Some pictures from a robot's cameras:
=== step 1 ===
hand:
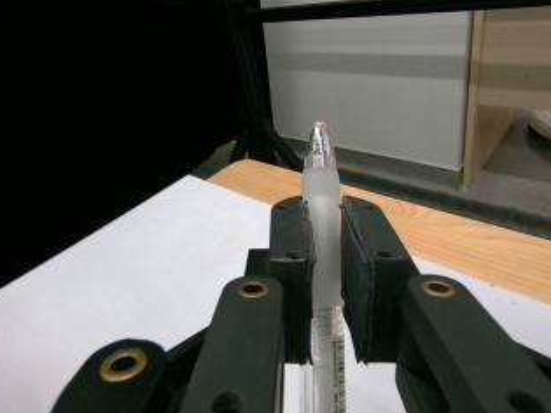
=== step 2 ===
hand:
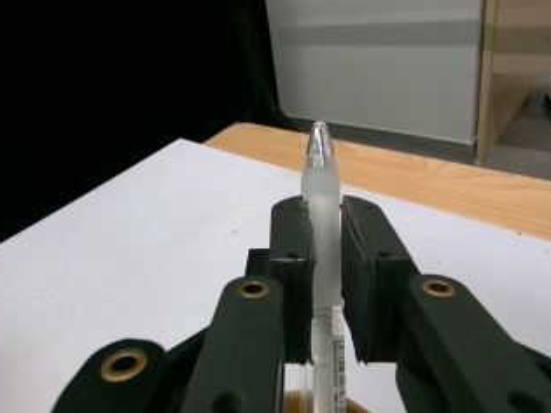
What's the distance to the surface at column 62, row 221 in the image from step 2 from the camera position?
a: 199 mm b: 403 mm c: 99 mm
b
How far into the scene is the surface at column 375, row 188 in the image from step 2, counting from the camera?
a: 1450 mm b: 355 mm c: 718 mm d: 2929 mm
b
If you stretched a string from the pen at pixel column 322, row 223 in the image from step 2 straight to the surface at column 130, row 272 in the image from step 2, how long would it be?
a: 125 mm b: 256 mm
b
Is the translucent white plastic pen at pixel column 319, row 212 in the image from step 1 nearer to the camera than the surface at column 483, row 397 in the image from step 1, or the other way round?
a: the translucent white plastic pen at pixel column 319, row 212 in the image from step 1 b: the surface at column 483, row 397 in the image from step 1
b
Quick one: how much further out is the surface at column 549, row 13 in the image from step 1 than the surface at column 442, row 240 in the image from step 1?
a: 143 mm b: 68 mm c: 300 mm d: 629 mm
d
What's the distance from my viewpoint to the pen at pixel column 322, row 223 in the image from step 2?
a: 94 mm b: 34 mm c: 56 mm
a
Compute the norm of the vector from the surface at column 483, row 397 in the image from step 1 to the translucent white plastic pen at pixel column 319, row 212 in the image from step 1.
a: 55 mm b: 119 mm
a
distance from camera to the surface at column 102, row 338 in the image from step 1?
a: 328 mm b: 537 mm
a
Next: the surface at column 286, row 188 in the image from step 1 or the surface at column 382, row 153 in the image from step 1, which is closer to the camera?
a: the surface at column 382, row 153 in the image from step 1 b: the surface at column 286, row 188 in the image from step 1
b
